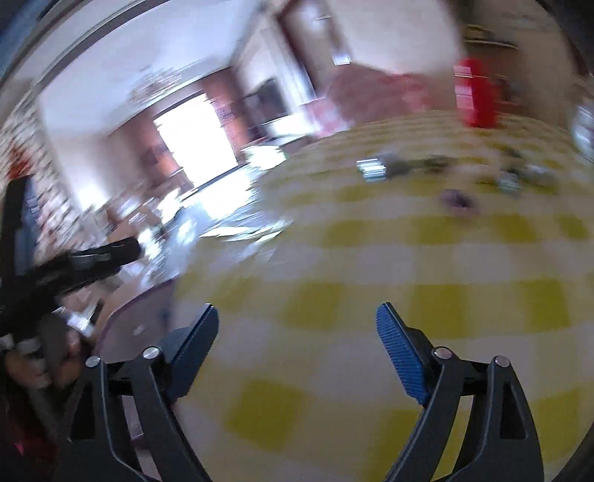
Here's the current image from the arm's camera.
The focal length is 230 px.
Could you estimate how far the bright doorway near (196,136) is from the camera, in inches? 169.1 in
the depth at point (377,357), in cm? 15.6 cm
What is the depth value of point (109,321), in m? 0.360 m
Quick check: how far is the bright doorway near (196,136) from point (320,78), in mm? 3269 mm
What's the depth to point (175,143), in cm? 413.6 cm
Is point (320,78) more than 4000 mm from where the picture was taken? no
